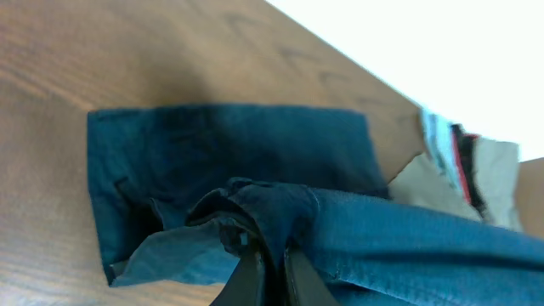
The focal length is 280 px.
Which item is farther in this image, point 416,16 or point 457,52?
point 457,52

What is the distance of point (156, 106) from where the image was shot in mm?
355

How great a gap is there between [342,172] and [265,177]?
16.5 cm

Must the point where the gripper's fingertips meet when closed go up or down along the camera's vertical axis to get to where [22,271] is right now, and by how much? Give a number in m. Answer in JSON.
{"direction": "down", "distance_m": 0.073}

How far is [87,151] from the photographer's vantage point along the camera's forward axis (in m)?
0.299

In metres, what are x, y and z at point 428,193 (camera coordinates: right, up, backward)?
(0.355, -0.092, -0.630)

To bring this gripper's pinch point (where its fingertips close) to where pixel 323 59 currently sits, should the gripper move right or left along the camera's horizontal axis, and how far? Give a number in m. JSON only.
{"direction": "right", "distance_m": 0.102}

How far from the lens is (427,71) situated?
0.610m

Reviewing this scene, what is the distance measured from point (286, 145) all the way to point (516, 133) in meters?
0.699

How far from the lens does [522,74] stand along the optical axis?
57.1 cm

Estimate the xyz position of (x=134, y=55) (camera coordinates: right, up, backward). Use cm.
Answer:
(-18.3, 12.8, -35.9)

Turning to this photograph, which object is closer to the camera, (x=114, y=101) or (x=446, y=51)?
(x=114, y=101)

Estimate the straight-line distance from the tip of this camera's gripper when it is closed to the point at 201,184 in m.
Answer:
0.276

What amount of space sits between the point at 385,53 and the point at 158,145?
497 millimetres

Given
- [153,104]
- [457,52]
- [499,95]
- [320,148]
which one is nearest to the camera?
[153,104]

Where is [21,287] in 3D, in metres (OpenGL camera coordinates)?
(-0.224, -0.119, -0.243)

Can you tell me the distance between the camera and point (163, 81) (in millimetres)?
370

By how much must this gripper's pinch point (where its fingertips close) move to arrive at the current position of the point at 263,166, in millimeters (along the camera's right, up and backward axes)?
(-16, 15, -319)

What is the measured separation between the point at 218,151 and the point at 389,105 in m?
0.456

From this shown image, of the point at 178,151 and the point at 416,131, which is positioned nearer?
the point at 178,151

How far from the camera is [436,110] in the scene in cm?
71.4

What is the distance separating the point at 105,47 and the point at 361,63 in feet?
1.649

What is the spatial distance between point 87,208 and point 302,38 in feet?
1.520

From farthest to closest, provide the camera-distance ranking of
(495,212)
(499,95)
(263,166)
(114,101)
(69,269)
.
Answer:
(495,212), (499,95), (263,166), (114,101), (69,269)

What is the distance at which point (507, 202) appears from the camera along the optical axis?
78.5 cm

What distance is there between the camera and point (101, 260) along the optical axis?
27.8 cm

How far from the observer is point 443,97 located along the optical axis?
0.670 m
